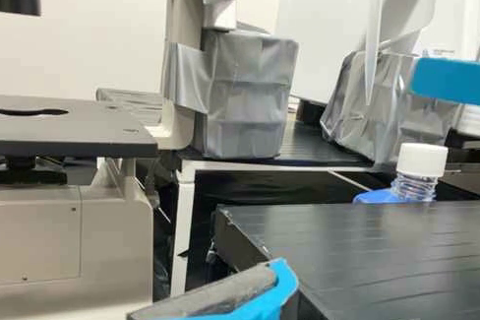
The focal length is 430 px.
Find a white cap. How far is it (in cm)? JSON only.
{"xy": [422, 160], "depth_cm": 36.3}
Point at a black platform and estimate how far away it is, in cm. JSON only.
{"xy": [424, 313], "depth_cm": 19.4}
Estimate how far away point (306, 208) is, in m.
0.303
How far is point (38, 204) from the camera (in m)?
0.355
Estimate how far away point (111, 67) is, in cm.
97.6
